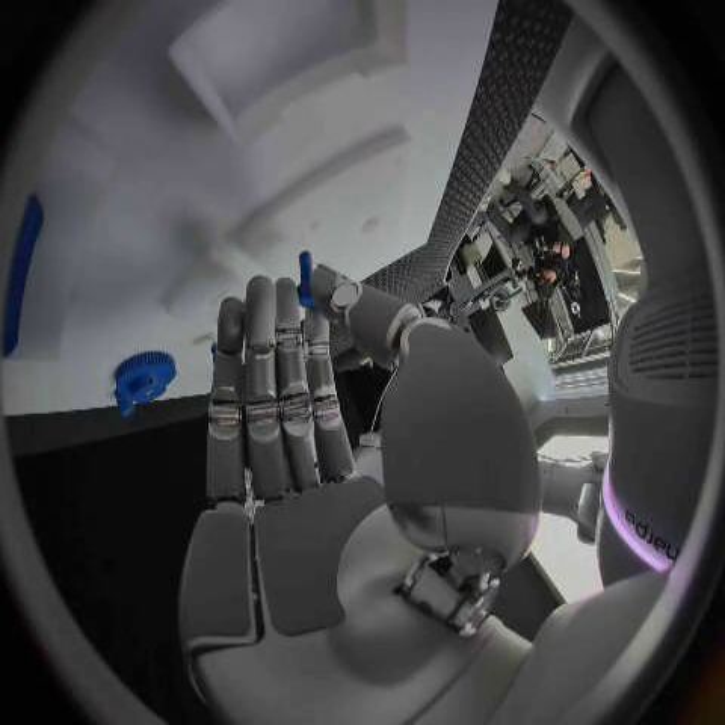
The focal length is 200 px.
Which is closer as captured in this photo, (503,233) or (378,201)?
(378,201)

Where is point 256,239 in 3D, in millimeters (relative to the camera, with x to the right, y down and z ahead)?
(-62, -60, 107)

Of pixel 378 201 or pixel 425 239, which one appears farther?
pixel 425 239

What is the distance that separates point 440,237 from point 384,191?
0.564 ft

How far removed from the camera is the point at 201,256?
3.59 inches

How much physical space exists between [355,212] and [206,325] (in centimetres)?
14.6

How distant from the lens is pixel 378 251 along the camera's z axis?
20.4cm

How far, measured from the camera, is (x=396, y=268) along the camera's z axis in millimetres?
277

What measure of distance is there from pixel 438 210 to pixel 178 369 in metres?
0.320

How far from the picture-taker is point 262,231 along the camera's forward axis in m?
0.104

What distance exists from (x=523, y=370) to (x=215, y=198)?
3589 mm

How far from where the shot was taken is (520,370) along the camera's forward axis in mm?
2510

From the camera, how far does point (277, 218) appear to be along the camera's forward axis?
10.2cm

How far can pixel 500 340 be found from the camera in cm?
107.4

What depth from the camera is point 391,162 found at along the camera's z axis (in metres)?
0.102

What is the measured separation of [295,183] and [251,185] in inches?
0.93

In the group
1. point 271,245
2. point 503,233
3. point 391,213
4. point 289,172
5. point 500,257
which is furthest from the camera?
point 503,233

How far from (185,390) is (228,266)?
8.31 inches

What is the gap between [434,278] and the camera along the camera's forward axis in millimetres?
439

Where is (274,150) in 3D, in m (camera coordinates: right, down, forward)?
(-0.038, -0.077, 0.068)

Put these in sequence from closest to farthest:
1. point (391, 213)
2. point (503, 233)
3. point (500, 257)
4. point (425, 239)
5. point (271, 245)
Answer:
point (271, 245)
point (391, 213)
point (425, 239)
point (500, 257)
point (503, 233)

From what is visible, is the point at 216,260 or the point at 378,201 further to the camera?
the point at 378,201

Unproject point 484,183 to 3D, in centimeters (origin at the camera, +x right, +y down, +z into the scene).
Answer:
(14.7, -16.4, 17.1)
